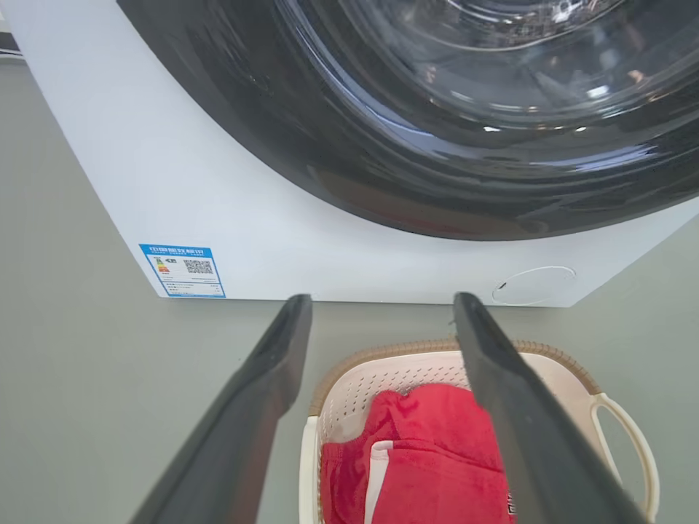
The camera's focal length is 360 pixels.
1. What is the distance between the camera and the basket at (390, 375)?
34.5 centimeters
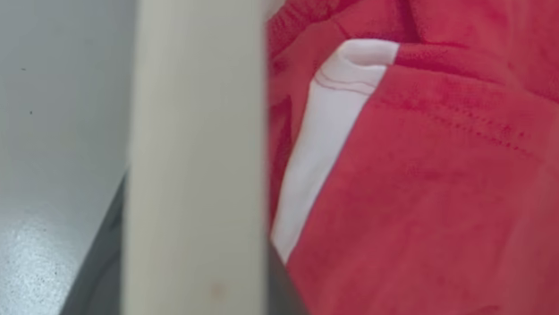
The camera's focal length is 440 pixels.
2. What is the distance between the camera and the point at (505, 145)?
14.1 centimeters
